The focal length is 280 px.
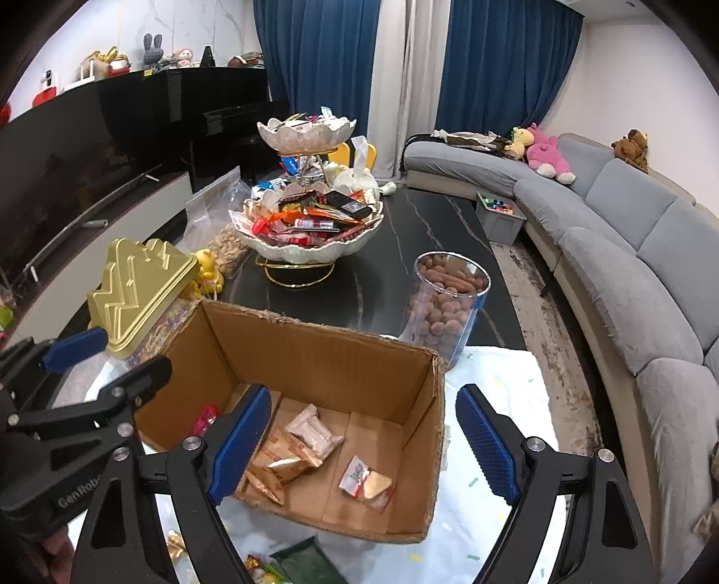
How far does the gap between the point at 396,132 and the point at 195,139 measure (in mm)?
1599

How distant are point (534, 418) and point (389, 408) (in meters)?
0.218

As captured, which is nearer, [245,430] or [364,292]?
[245,430]

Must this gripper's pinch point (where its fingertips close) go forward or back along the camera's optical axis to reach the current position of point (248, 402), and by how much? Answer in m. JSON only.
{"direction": "back", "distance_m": 0.033}

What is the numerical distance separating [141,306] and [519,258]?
65.39 inches

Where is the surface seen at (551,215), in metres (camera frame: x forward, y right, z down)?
(1.042, 0.889, -0.443)

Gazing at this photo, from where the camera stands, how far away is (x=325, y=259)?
16.89 inches

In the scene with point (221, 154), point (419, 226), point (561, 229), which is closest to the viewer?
point (419, 226)

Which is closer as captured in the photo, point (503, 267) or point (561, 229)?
point (561, 229)

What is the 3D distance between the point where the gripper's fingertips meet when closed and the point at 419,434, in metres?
0.128

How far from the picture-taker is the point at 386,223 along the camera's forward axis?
0.701 m

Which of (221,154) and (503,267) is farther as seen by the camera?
(221,154)

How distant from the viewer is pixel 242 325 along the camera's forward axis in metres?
0.244

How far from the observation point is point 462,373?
0.371 m

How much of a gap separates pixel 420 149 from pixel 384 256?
4.609 ft

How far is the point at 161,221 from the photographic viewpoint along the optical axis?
1.157m

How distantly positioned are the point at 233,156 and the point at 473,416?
2098 mm

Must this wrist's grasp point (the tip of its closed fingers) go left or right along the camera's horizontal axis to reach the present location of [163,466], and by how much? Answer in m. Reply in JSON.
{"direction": "left", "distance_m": 0.063}

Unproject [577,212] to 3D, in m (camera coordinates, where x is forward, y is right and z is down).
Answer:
(1.033, 1.083, -0.492)

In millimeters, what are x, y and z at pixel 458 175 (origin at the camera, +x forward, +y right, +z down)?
(1547, 601, -848)

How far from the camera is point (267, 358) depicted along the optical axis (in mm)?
273

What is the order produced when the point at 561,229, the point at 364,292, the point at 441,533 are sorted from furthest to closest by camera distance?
the point at 561,229 > the point at 364,292 > the point at 441,533

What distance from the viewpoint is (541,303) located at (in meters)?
1.126

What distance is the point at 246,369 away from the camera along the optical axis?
0.301 metres

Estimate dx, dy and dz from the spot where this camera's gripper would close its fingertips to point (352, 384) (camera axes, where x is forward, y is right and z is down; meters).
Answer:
(0.139, -0.013, 0.039)

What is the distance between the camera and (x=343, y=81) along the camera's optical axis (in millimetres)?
1736

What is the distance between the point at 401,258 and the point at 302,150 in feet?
0.994
